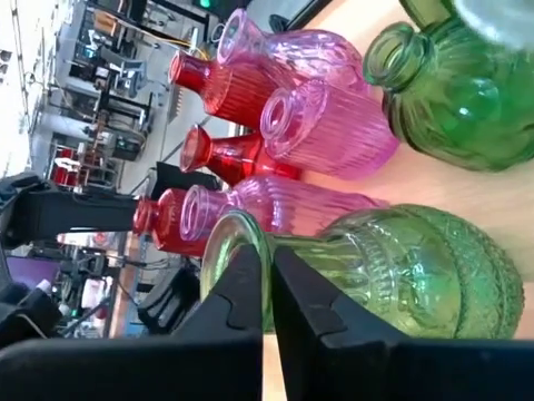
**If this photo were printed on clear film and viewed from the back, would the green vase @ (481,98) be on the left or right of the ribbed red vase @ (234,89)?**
left

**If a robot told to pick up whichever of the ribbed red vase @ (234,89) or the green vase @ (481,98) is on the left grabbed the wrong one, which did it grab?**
the green vase

